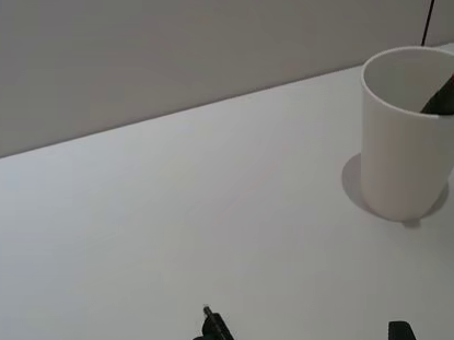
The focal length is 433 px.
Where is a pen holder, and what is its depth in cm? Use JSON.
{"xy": [419, 131], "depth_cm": 26.6}
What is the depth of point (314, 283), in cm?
30.9
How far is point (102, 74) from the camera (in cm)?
39.4
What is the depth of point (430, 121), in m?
0.257
